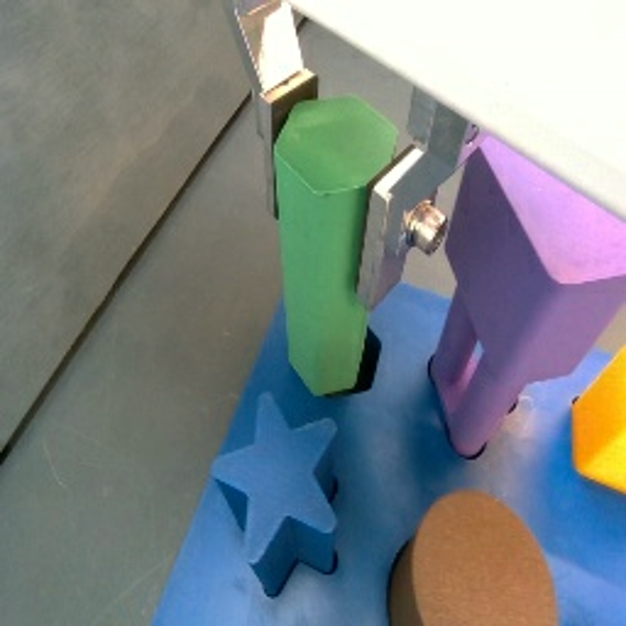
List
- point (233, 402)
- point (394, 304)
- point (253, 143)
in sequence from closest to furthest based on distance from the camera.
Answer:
point (394, 304) → point (233, 402) → point (253, 143)

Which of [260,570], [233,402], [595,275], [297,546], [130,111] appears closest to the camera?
[595,275]

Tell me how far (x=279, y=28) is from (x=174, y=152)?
233 mm

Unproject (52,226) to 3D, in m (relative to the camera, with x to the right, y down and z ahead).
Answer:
(-0.179, -0.047, 0.268)

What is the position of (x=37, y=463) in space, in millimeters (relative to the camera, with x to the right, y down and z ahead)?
(-167, 69, 237)

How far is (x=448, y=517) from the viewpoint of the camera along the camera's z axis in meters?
0.118

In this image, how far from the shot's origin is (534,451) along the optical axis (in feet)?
0.583

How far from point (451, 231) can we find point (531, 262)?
4.8cm

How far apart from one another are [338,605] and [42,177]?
11.05 inches

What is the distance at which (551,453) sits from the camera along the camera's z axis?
0.177 metres

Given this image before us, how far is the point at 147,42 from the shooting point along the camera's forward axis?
0.333 m

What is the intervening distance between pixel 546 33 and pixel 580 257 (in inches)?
2.14

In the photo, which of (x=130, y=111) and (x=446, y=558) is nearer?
(x=446, y=558)

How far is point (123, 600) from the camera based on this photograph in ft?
0.658

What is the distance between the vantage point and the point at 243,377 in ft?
0.849

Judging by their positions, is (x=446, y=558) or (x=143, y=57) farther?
(x=143, y=57)

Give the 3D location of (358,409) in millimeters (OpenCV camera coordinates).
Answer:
(26, 35, 190)

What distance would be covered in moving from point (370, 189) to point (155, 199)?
0.252 meters

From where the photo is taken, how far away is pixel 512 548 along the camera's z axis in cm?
11.3

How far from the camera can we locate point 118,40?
1.036 feet

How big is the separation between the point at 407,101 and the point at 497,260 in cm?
32.7

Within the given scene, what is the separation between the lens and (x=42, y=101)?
27.3 cm

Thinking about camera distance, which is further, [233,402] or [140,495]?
[233,402]
